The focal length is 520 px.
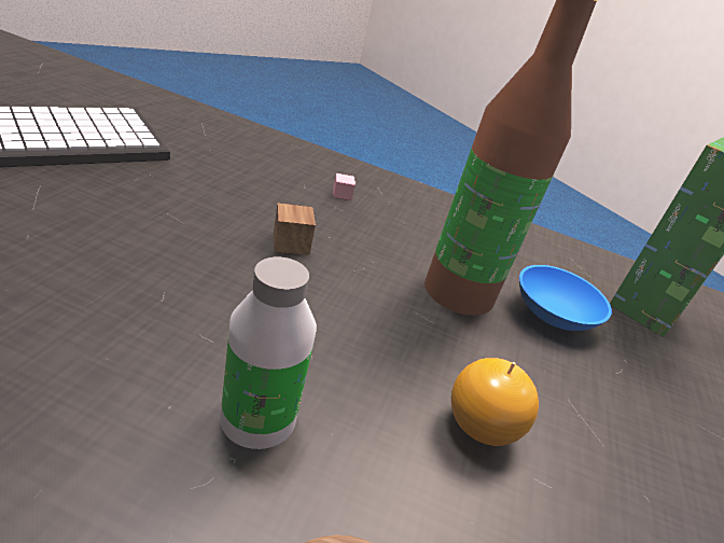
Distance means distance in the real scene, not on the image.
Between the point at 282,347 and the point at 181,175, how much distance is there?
0.393 meters

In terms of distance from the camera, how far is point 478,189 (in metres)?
0.447

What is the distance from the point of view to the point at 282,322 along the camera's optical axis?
0.291m

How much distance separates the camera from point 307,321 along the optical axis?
30.4 cm

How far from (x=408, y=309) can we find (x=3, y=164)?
0.433 meters

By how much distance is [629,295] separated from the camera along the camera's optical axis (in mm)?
566

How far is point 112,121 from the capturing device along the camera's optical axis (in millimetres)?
652

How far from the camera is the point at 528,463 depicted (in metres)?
0.375

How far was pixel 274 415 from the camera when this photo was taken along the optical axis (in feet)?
1.063

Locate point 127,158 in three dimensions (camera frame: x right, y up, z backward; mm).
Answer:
(-267, 128, -608)

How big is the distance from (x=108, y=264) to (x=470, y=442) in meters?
0.334

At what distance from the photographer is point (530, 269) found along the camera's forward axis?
1.830ft

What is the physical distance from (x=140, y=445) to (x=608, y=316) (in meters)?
0.429

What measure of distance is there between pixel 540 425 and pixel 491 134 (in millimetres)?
239

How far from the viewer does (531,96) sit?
403mm

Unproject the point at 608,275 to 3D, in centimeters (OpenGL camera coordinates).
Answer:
(31.2, -0.5, -64.5)

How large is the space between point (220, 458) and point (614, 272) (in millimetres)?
540

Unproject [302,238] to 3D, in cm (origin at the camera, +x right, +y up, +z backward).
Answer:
(-5.9, 3.3, -52.3)
